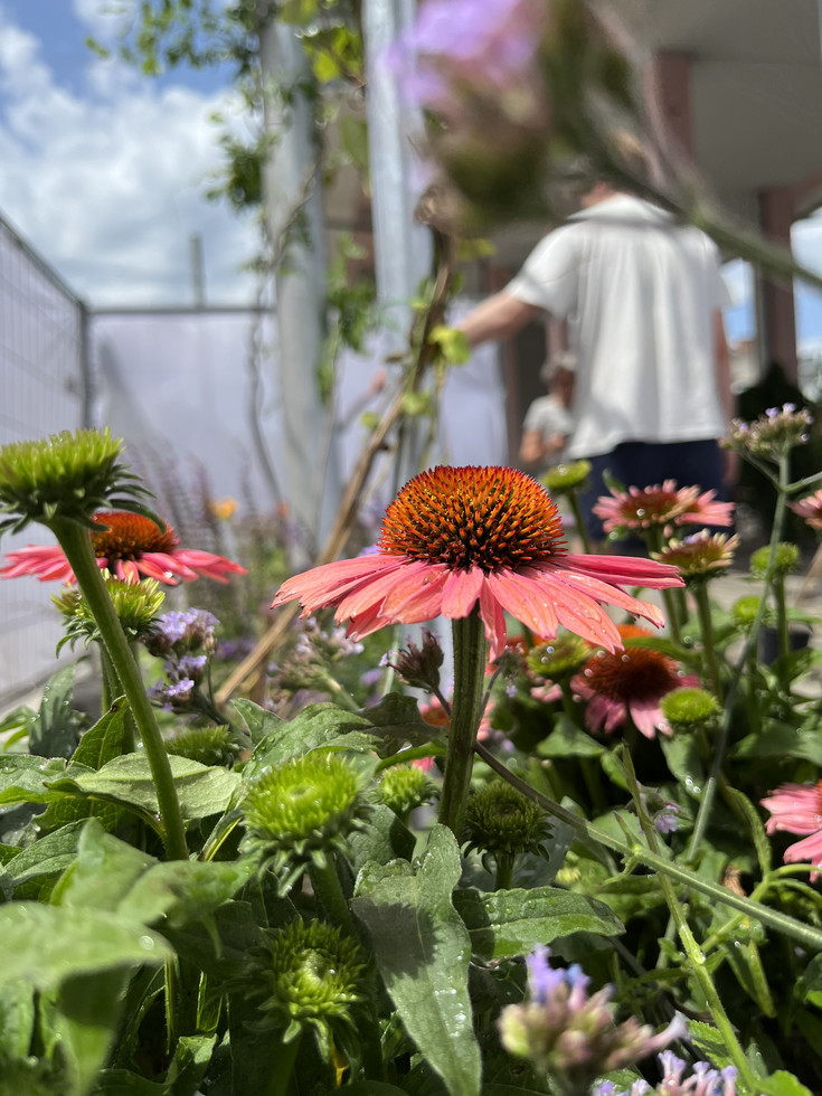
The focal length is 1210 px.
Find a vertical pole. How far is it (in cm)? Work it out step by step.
Pixel: (300, 284)
Edge pixels: (273, 16), (309, 557)
Apparent size = √((309 − 273)² + (557 − 16)²) = 542 px
Real size ≈ 95.0 cm
Depth = focal length × real size ÷ apparent size = 1210 × 95.0 ÷ 542 = 212.1 cm
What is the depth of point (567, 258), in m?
1.608
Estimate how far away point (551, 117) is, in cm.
54.8
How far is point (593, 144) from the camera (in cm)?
54.1
